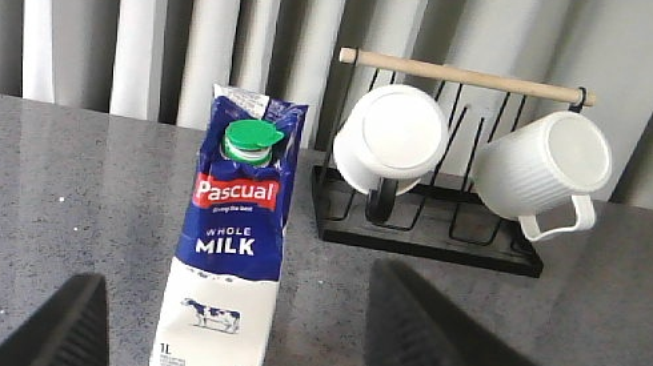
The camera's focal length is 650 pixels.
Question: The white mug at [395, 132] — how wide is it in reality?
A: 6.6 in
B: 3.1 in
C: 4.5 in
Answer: C: 4.5 in

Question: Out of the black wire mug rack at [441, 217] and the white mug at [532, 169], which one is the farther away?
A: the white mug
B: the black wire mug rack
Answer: B: the black wire mug rack

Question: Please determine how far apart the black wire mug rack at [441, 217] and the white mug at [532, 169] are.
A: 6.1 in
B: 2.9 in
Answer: A: 6.1 in

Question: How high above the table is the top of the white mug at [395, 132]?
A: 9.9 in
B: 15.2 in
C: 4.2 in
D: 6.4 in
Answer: D: 6.4 in

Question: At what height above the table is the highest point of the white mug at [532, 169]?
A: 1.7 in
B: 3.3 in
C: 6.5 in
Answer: C: 6.5 in

